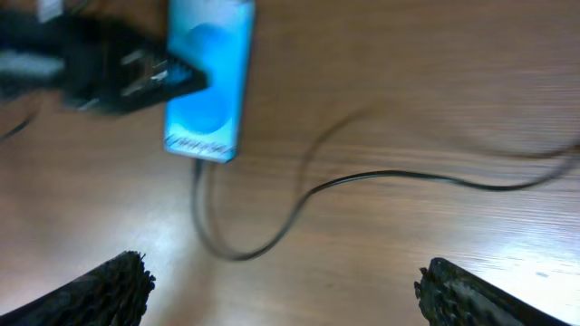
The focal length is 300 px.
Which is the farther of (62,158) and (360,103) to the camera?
(62,158)

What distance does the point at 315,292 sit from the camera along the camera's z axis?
33.3 centimetres

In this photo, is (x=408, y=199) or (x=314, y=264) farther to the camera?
(x=314, y=264)

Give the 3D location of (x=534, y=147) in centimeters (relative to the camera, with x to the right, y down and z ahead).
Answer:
(19.7, -1.2, 23.2)

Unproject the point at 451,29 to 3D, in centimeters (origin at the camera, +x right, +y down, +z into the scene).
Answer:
(13.0, -10.5, 23.0)

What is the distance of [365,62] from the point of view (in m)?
0.255

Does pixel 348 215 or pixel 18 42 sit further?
pixel 348 215

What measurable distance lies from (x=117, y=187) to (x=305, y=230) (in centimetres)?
26.0

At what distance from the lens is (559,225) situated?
0.241 meters

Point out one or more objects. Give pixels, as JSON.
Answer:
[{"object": "cable", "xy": [390, 173]}]

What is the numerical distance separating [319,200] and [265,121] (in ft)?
0.319

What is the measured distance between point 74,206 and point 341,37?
1.421ft

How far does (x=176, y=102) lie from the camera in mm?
312

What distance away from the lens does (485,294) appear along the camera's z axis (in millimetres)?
68

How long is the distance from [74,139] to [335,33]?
0.364 metres

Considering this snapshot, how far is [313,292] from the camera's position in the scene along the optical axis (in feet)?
1.097

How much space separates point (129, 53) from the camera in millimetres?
197

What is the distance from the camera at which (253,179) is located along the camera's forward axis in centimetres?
32.1
